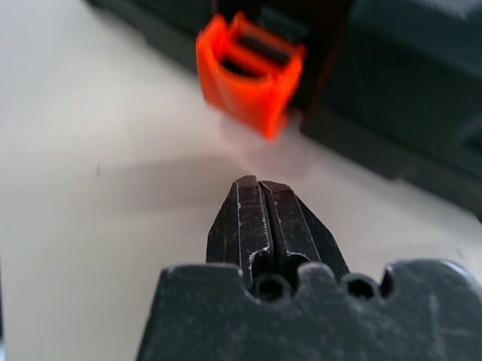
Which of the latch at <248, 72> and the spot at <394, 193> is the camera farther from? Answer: the spot at <394, 193>
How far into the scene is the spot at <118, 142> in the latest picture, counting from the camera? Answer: 118mm
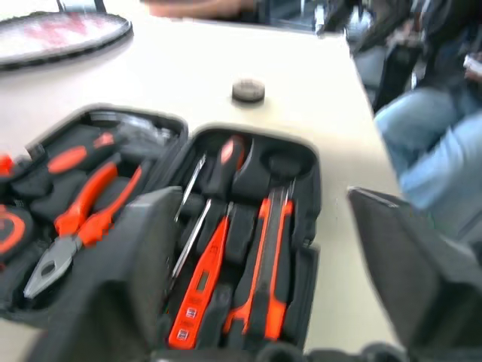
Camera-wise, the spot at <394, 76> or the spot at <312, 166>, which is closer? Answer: the spot at <312, 166>
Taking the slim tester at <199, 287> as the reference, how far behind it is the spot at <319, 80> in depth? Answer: 310mm
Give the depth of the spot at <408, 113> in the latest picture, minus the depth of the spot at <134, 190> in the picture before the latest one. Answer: 777mm
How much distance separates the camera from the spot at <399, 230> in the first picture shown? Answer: 104mm
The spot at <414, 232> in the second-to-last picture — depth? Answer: 104mm
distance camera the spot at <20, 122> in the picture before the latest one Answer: 121mm
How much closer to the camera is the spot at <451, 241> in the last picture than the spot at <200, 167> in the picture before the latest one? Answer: 44mm
